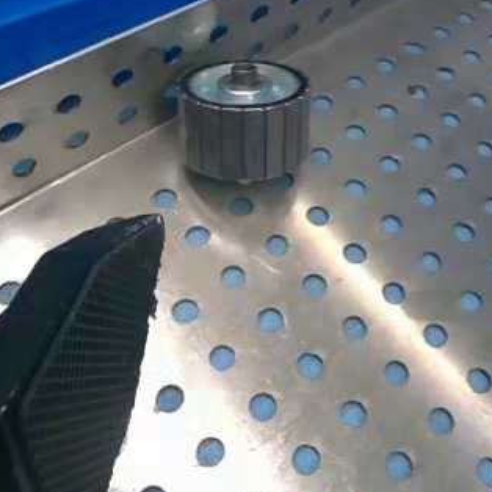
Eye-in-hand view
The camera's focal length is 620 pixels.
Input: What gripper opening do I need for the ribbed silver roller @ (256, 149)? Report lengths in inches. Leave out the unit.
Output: 1.4
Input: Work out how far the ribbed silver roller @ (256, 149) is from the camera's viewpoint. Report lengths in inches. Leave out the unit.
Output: 6.8
